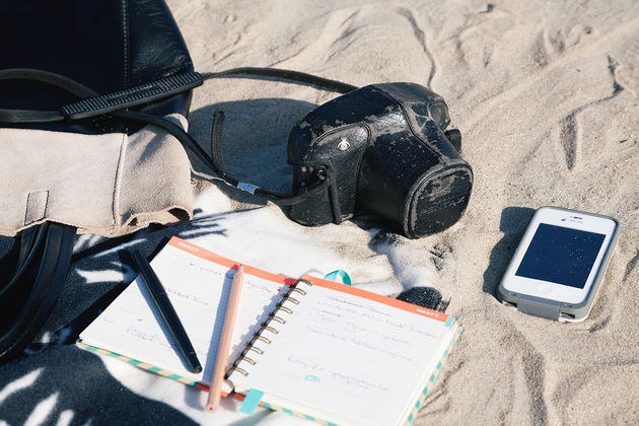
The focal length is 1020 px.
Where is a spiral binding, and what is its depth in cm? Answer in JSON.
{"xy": [268, 328], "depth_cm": 71.0}
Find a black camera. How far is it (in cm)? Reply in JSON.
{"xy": [381, 160], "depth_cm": 79.4}
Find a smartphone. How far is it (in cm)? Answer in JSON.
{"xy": [559, 264], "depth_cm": 76.7}
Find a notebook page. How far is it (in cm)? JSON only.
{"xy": [192, 306], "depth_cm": 73.4}
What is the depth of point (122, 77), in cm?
92.9
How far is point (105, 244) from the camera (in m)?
0.813
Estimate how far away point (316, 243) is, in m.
0.823
